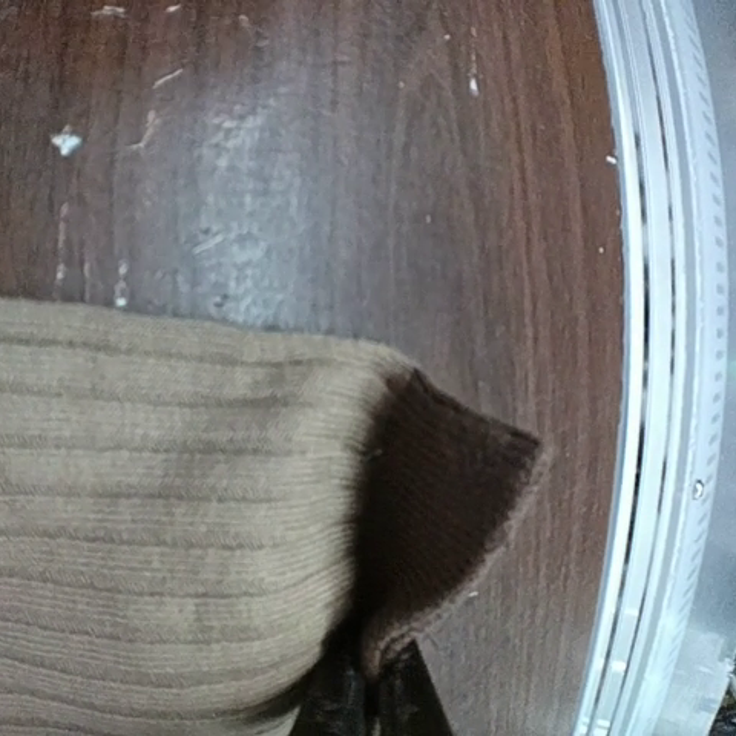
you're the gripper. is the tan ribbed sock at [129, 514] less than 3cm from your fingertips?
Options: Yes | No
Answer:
No
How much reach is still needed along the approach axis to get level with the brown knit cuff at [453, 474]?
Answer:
8mm
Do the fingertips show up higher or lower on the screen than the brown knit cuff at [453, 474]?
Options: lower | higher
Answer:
lower
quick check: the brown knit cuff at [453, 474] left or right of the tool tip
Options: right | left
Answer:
right
